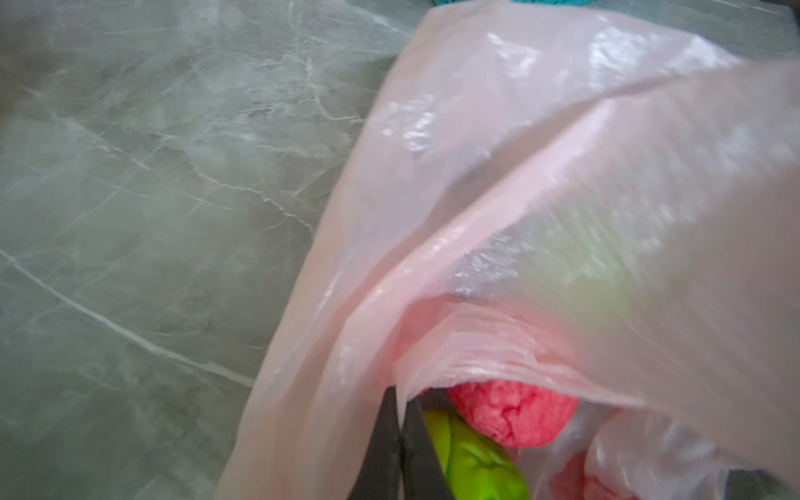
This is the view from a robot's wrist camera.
<question>Would the gripper have to move left or right to meet the red apple at (516,415)?
[a] left
[b] right</question>
<answer>b</answer>
<question>How far apart are the fingertips and the green apple at (471,459)?
[a] 12.6 cm
[b] 6.7 cm</question>
<answer>b</answer>
<question>How far forward, along the gripper's axis, is the red apple at (516,415) from the tips of the jaws?
[a] 1.4 cm
[b] 2.7 cm</question>
<answer>b</answer>
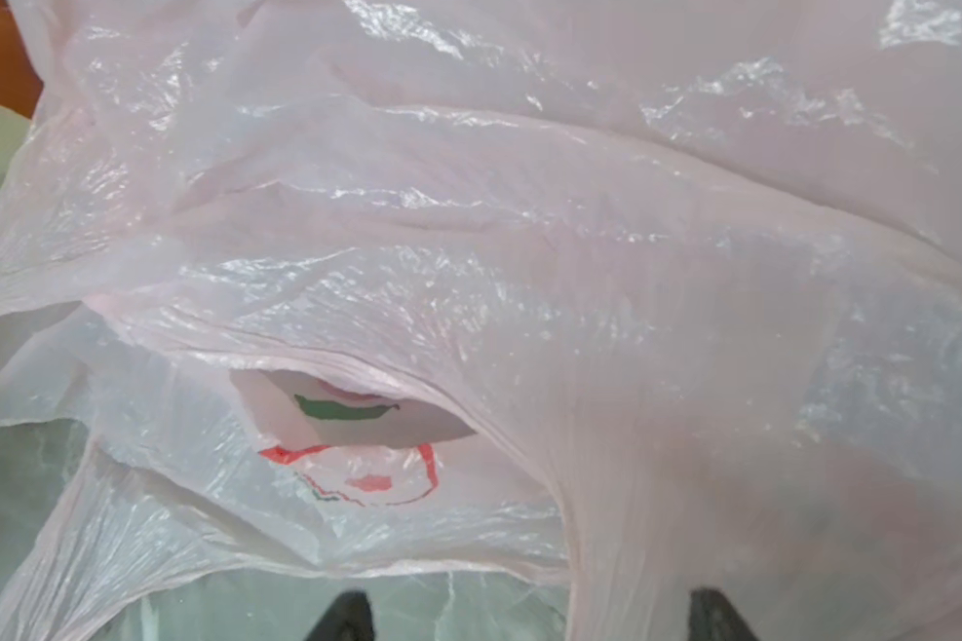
<question>How far apart are the fingertips and the flat pink bag at (505,75)?
[a] 5.9 cm
[b] 21.1 cm
[c] 11.1 cm</question>
<answer>c</answer>
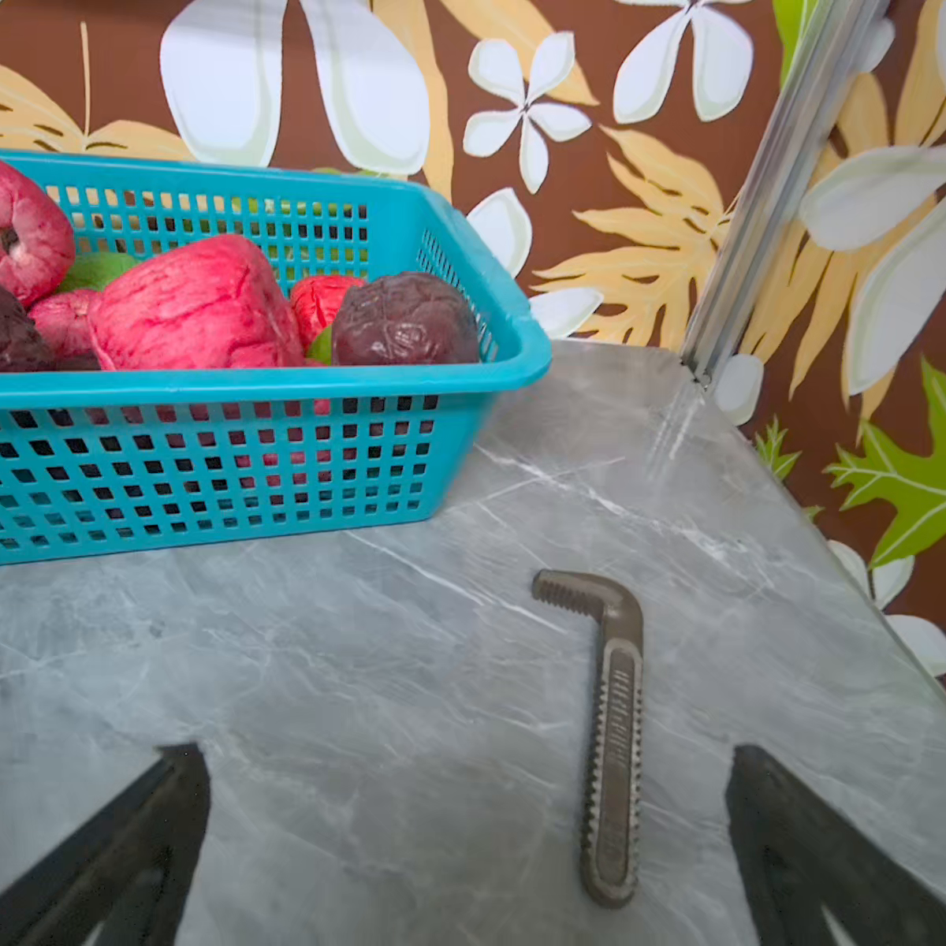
<question>How far apart are the fingertips and the basket at (76,391)?
[a] 4.4 cm
[b] 28.7 cm
[c] 8.2 cm
[d] 15.4 cm</question>
<answer>d</answer>
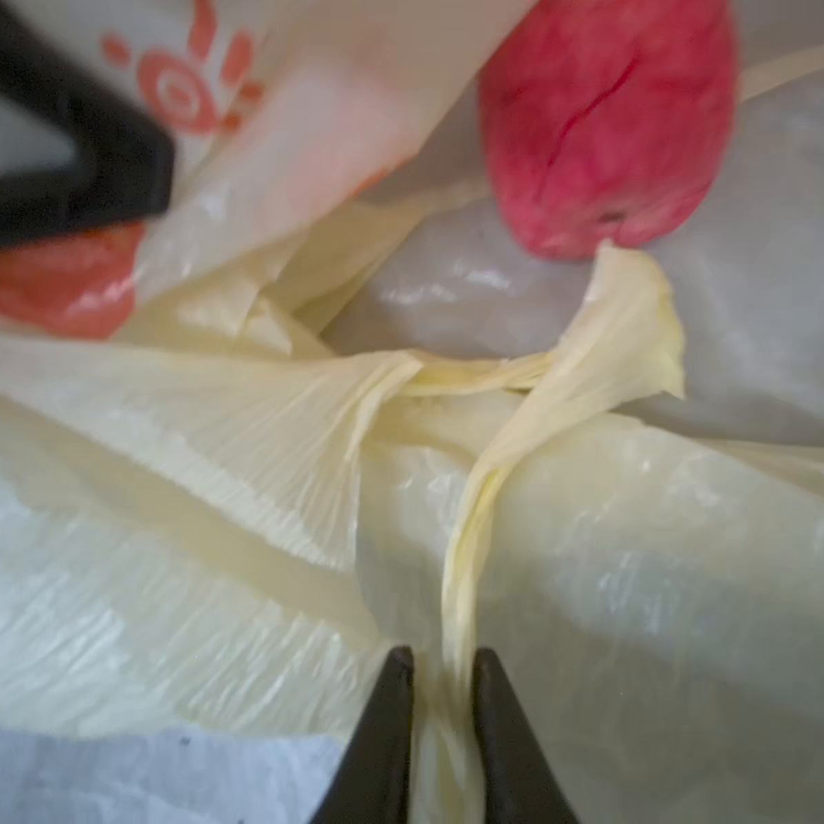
<question>How far apart are the fingertips and the apple at (608,121)?
[a] 12.3 cm
[b] 26.8 cm</question>
<answer>a</answer>
